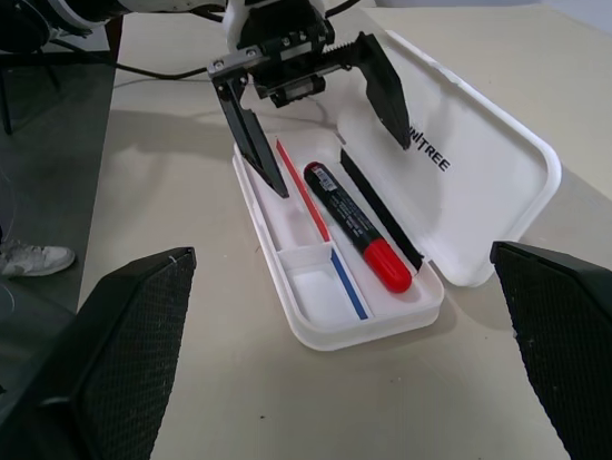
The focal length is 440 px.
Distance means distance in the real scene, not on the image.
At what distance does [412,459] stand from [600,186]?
12.20 inches

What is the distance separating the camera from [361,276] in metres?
0.27

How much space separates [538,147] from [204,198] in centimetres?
21.8

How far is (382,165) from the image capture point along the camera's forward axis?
1.097ft

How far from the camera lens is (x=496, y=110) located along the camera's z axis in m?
0.23

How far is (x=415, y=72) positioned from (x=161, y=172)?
202 millimetres

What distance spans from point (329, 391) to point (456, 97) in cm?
18.2

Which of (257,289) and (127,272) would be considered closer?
(127,272)

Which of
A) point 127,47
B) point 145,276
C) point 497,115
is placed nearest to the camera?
point 145,276

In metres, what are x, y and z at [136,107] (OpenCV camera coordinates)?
(-0.162, -0.117, 0.418)

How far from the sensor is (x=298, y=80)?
27.8 cm

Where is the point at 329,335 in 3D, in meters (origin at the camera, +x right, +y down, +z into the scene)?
(0.012, 0.054, 0.224)

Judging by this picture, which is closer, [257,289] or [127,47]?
[257,289]

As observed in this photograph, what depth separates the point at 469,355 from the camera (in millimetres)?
236

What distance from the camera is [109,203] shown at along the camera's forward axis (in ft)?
1.03

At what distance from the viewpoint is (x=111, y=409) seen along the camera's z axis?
0.06m

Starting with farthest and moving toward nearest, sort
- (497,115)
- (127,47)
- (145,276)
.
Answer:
(127,47)
(497,115)
(145,276)

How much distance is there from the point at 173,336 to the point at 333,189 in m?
0.23

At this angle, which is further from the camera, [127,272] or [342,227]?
[342,227]

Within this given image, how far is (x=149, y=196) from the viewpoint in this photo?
12.65 inches

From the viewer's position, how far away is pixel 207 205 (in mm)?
316

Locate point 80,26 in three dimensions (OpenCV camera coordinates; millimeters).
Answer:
(-166, -150, 321)

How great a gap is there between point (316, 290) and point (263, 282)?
0.107ft
